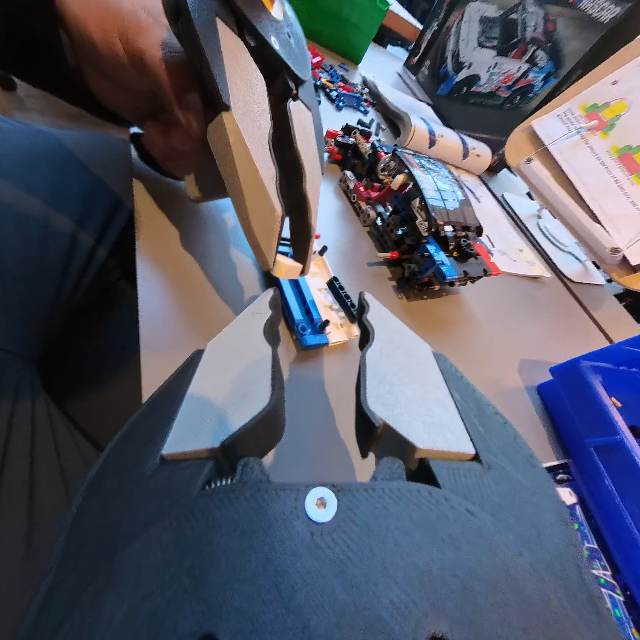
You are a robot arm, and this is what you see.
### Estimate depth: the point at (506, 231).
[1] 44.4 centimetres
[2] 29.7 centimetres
1

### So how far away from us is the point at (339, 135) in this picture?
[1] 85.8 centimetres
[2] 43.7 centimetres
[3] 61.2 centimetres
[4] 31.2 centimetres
4

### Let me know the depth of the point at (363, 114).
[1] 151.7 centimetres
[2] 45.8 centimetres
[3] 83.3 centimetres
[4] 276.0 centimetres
2

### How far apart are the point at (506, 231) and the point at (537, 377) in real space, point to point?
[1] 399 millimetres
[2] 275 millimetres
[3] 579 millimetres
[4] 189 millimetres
2

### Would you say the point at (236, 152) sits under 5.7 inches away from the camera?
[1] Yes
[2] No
1

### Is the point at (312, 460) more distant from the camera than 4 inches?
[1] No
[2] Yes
2

